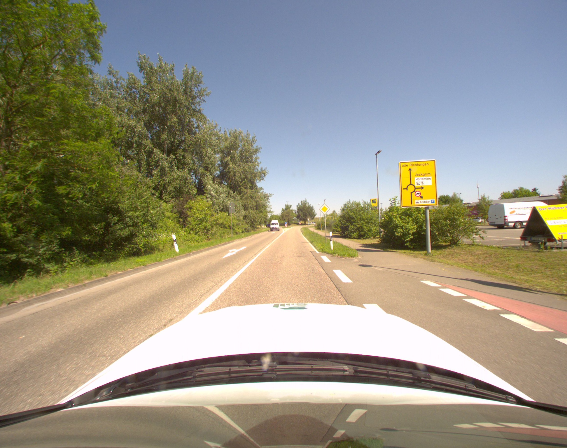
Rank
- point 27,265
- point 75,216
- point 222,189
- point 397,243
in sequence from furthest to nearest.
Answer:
point 222,189 → point 397,243 → point 75,216 → point 27,265

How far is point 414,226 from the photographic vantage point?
38.8 ft

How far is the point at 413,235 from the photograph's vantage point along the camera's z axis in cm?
1266

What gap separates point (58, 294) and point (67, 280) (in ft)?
3.03

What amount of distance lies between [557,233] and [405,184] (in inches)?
231

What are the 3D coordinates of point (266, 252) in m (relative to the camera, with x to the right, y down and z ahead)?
(-1.08, 1.53, 11.03)

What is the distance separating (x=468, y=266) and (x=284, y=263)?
6.22 m

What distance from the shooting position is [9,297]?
4196mm

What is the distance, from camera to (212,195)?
1241 inches

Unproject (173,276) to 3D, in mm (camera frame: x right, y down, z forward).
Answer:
(-3417, 1587, 6381)

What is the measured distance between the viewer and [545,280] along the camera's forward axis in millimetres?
5386

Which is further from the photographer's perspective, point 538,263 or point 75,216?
point 75,216

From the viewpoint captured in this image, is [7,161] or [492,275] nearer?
[492,275]

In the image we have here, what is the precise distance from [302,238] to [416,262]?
13.8 m

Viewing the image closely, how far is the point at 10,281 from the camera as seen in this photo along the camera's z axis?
659 cm

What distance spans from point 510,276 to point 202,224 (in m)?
20.8

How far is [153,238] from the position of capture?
11.4 metres

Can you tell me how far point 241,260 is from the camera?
8901mm

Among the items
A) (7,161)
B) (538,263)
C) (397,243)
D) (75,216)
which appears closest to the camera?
(7,161)

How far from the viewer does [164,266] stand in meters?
8.17

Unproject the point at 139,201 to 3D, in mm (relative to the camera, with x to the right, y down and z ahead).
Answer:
(-7865, -1124, 11297)

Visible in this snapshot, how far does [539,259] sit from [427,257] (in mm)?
3146
